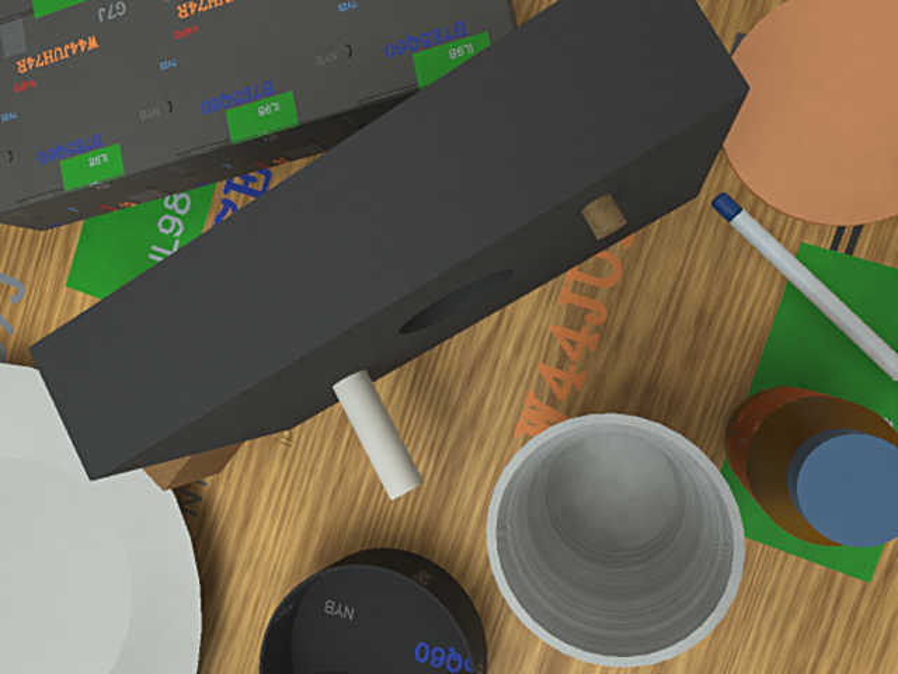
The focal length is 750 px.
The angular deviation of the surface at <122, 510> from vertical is 70 deg.
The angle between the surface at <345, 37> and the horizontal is 0 deg.
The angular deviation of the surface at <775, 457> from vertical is 27 deg.
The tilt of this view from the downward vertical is 13 deg.
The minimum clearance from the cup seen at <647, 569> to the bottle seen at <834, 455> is 1 cm.
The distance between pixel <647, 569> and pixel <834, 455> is 10 cm.
